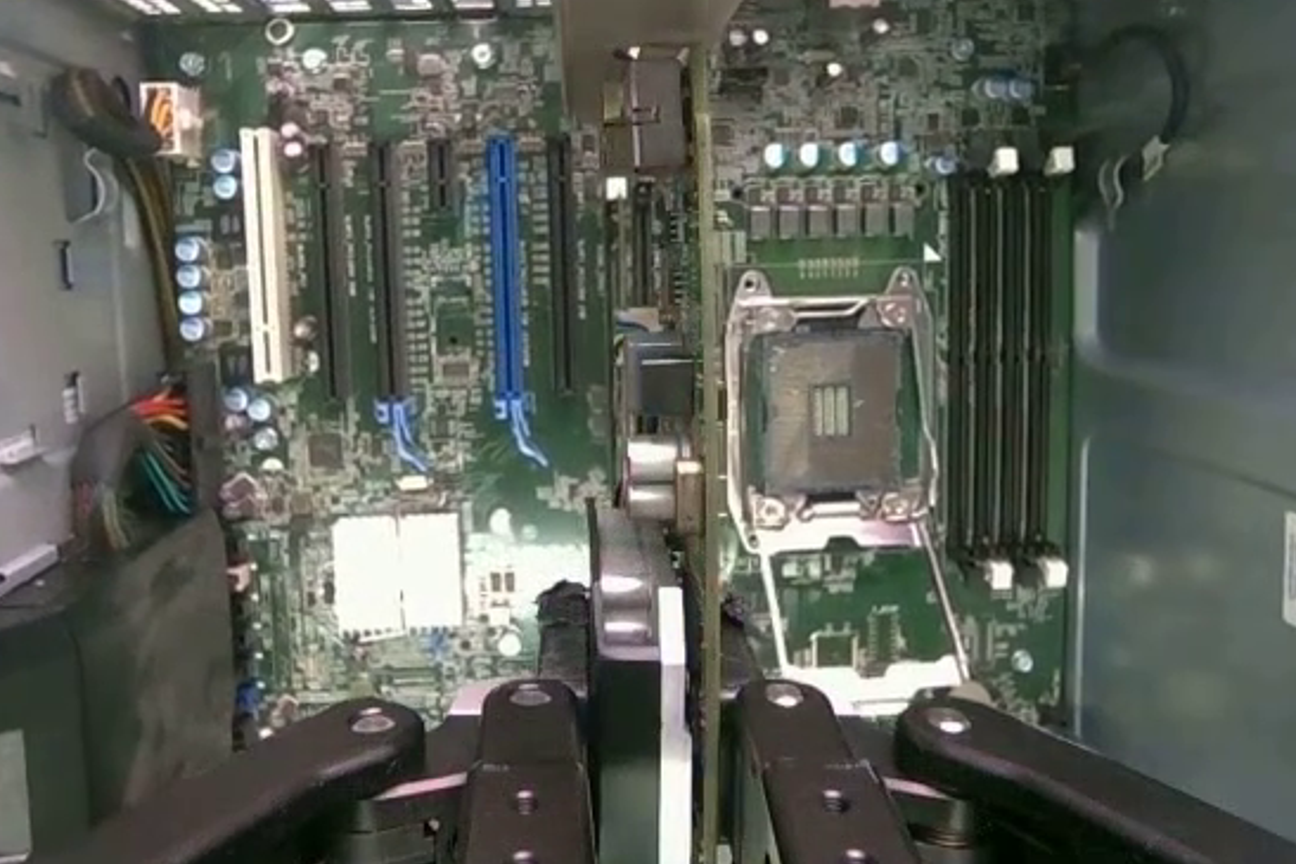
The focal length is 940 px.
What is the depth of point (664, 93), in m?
0.121
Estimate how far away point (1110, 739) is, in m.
0.326
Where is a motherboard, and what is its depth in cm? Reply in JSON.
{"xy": [413, 287], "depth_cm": 32.9}
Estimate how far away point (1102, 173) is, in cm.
31.9
